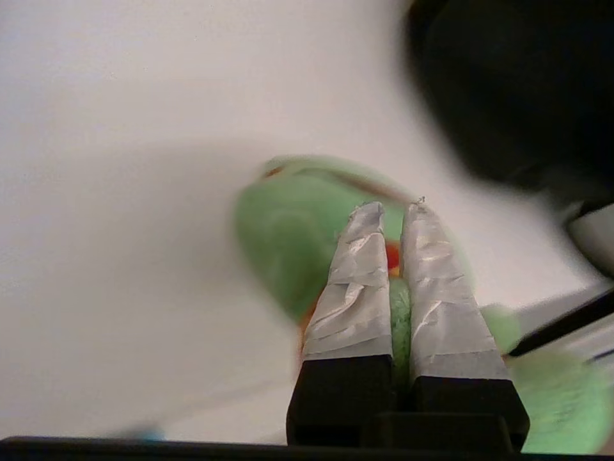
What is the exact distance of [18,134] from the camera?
0.40 metres

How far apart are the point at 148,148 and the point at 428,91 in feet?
1.24

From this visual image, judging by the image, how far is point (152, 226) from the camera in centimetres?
36.8

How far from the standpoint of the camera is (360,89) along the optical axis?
1.801ft

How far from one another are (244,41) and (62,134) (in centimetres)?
25.8

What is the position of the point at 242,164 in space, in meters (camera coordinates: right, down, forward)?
(-0.064, -0.067, 0.429)

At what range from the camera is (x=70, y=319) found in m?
0.31

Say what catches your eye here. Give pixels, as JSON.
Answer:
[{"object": "bright green plush toy", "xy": [283, 223]}]

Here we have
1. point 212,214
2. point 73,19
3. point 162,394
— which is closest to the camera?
point 162,394

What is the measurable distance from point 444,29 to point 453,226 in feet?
1.01

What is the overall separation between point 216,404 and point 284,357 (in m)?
0.06

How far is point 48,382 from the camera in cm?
28.5

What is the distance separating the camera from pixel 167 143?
16.72 inches

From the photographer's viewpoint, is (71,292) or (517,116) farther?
(517,116)

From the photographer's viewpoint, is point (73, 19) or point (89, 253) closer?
point (89, 253)

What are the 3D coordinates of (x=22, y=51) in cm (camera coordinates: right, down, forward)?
(-29.1, -18.4, 45.5)

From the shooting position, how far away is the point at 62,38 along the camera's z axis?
0.48 m

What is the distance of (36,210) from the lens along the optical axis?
0.36 m
